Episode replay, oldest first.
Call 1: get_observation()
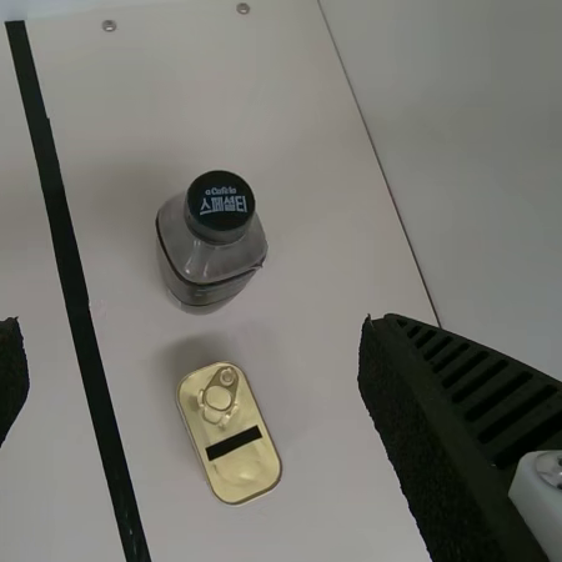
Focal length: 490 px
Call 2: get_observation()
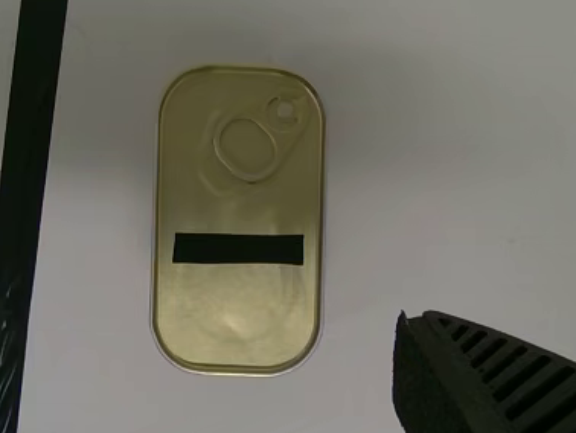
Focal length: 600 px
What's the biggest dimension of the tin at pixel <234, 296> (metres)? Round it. 0.10
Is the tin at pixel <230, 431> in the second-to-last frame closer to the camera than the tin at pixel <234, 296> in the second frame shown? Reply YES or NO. NO
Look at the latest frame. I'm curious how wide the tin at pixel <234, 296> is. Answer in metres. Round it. 0.06
